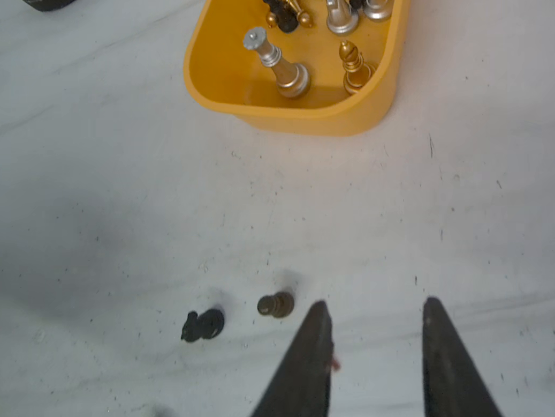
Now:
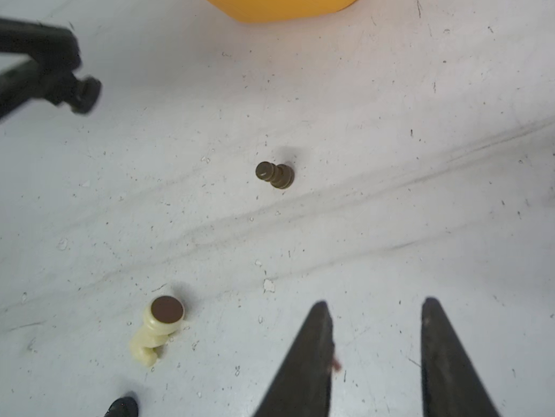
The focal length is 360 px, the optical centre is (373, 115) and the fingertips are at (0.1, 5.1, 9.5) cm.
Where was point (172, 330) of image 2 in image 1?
out of view
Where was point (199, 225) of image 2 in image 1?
[189, 342]
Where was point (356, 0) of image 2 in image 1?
[371, 127]
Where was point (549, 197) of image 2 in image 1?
[547, 379]
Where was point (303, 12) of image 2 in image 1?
[317, 132]
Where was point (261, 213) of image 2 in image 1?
[256, 340]
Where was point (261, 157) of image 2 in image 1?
[262, 278]
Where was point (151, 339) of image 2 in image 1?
out of view
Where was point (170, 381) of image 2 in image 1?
out of view
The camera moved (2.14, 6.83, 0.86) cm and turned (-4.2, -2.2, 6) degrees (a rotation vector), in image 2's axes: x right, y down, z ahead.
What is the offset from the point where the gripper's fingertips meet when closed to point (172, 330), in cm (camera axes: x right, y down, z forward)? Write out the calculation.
Same point in image 1: out of view, so can't triangulate
Depth by eye ≈ 22.9 cm
Right of the camera ≈ -12.8 cm
Down from the camera ≈ 12.8 cm
From the fingertips = (right, down, depth) − fingertips = (-12.8, 12.8, 22.9) − (0.1, 5.1, 9.5) = (-12.9, 7.7, 13.4) cm
Is that point where the fingertips would close? no
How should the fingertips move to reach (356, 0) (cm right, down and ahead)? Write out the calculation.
Same point in image 1: (371, 127)
Lens distortion: small, but non-square pixels can throw off triangulation
Depth by eye ≈ 27.0 cm
Right of the camera ≈ -1.3 cm
Down from the camera ≈ -8.0 cm
From the fingertips = (right, down, depth) − fingertips = (-1.3, -8.0, 27.0) − (0.1, 5.1, 9.5) = (-1.4, -13.1, 17.5) cm
Is that point where the fingertips would close? no
